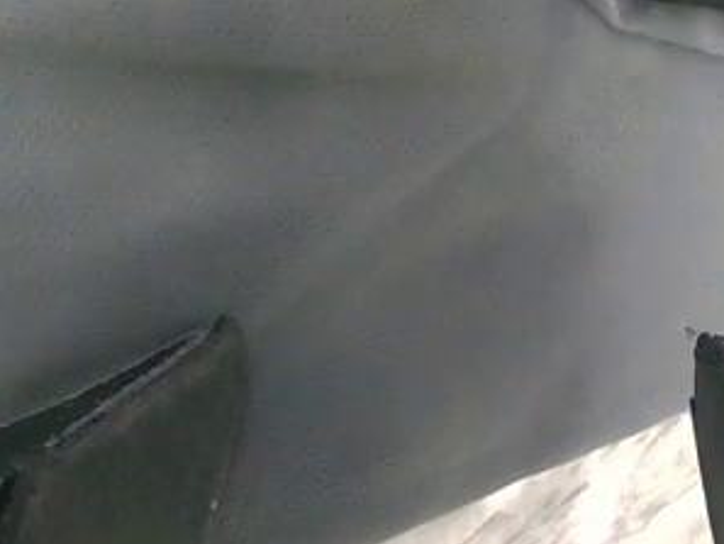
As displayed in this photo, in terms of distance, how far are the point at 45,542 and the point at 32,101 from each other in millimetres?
68

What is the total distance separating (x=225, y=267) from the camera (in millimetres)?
155

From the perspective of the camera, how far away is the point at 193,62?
0.484ft

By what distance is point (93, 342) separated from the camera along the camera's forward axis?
0.487 ft

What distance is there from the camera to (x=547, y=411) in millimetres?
190

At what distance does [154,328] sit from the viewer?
0.152 metres

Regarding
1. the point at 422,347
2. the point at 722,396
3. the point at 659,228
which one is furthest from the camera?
the point at 659,228

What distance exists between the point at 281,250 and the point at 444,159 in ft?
0.110

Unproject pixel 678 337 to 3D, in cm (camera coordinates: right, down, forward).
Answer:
(7.0, 1.5, 20.4)

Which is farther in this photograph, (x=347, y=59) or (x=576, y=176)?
(x=576, y=176)

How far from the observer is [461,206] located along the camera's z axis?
0.173m

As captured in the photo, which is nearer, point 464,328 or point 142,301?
point 142,301

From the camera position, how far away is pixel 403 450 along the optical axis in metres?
0.176

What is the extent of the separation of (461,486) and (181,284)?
68mm

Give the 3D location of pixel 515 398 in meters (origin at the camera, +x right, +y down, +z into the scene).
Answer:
(0.030, 0.025, 0.185)

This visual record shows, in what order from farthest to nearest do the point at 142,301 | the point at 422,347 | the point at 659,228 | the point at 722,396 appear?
the point at 659,228, the point at 422,347, the point at 142,301, the point at 722,396

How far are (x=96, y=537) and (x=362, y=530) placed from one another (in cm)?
7.7

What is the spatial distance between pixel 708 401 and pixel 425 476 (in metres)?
0.061

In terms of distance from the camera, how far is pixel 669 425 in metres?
0.208

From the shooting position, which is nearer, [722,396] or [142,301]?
[722,396]

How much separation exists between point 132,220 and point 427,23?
5.8 cm

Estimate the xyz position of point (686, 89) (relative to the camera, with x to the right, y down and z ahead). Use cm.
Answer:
(6.8, -3.8, 19.3)

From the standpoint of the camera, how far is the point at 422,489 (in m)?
0.179
